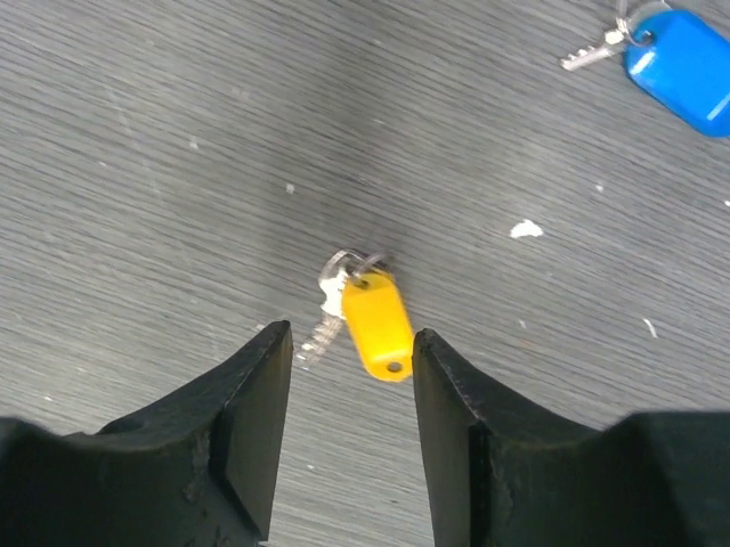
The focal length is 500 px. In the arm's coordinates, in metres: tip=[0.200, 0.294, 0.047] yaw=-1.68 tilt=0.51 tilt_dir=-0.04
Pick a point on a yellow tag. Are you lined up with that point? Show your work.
Yellow tag: at (378, 321)
Where the gripper would land: (354, 302)
Offset right in the image: about 0.009 m
Offset up in the image: about -0.007 m
Image right, in the arm's axes = (cos(yaw), sin(yaw)) = (cos(-1.68), sin(-1.68)) = (-0.109, -0.994)
Image up, in the arm's axes = (-sin(yaw), cos(yaw)) = (0.994, -0.109)
Move = offset right * image right + offset up * image up = 0.009 * (-0.109, -0.994) + (-0.007) * (0.994, -0.109) = (-0.008, -0.008) m
Target = tip + move = (0.200, 0.294) + (-0.008, -0.008) = (0.192, 0.286) m
Distance to move = sqrt((-0.008)^2 + (-0.008)^2) = 0.011 m
Lined up (within 0.02 m)? 0.011 < 0.02, so yes
